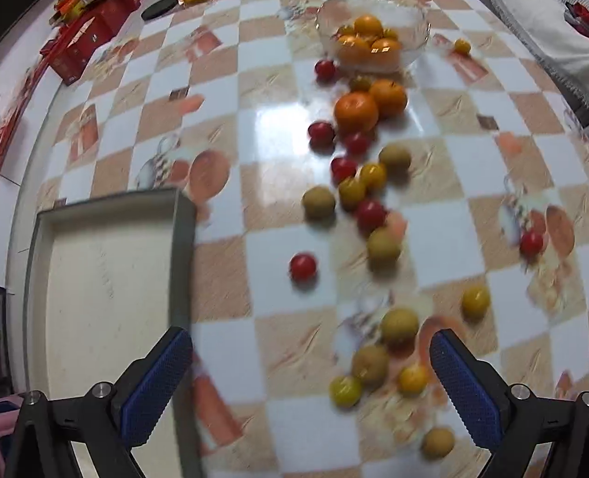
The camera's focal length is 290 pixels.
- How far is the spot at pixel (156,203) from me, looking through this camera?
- The depth is 23.2 centimeters.
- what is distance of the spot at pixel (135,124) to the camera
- Depth: 28.9 centimeters.
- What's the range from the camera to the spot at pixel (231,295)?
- Its depth is about 21.6 centimeters.
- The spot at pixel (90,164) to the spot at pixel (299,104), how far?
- Looks like 26.4 centimeters.
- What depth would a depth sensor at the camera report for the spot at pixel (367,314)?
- The depth is 19.9 centimeters.
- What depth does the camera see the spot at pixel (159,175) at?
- Around 25.9 centimeters.
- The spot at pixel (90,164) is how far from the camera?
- It's about 28.2 centimeters away.
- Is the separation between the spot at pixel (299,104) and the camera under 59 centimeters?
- yes
